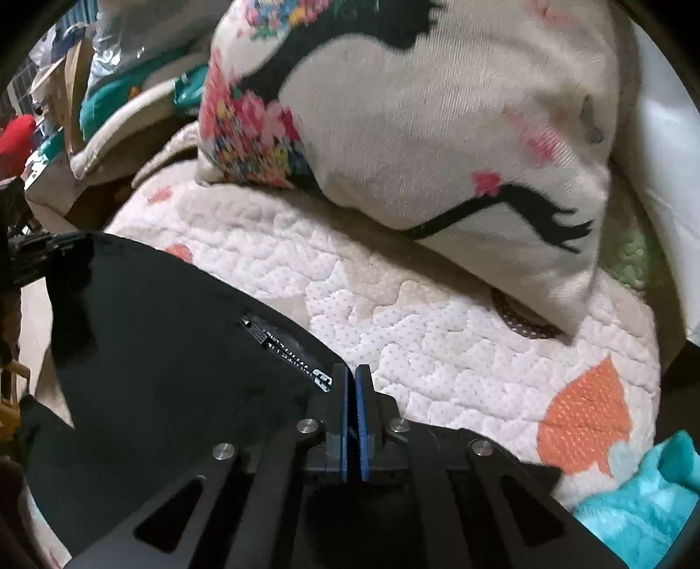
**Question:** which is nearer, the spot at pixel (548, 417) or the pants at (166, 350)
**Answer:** Should be the spot at pixel (548, 417).

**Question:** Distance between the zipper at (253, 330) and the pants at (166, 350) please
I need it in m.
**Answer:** It comes to 0.067 metres.

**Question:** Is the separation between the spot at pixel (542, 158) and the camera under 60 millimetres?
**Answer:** no

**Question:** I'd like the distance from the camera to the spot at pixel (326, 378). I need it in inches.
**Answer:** Around 5.5 inches.

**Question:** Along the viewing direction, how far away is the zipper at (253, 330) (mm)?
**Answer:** The camera is 157 millimetres from the zipper at (253, 330).

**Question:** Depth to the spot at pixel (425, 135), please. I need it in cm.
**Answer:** 10.5 centimetres or so.

